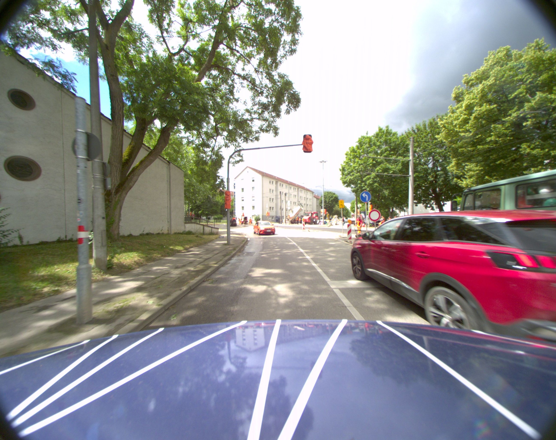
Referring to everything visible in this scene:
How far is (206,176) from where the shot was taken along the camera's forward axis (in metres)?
13.8

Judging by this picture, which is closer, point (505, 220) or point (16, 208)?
point (505, 220)

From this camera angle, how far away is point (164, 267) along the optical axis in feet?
21.7

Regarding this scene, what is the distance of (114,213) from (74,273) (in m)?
3.22

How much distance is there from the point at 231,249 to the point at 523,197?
34.1 feet

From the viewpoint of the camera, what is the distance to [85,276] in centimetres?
484

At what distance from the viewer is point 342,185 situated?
30.8 meters

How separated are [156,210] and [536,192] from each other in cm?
1493

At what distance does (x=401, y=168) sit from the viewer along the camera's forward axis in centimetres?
2452

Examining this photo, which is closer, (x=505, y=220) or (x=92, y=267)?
(x=505, y=220)

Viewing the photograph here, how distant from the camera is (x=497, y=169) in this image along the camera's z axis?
15241 millimetres

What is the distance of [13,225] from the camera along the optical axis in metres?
6.73

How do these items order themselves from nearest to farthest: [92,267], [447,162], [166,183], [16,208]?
[92,267]
[16,208]
[166,183]
[447,162]

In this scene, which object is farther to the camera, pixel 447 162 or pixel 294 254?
pixel 447 162

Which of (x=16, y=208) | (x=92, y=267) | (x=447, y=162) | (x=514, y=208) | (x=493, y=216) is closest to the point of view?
(x=514, y=208)

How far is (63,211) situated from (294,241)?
12611 mm

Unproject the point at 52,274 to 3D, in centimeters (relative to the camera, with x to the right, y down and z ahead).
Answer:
(-539, 125, 464)

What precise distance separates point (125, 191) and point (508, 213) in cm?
1152

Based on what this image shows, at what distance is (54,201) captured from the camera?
775 cm

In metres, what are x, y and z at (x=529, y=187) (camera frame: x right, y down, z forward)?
(4.99, -0.69, 3.89)

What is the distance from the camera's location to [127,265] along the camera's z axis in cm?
608

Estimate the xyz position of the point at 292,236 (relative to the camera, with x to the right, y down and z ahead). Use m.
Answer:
(1.34, 1.39, 19.79)

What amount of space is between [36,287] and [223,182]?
29.8 ft
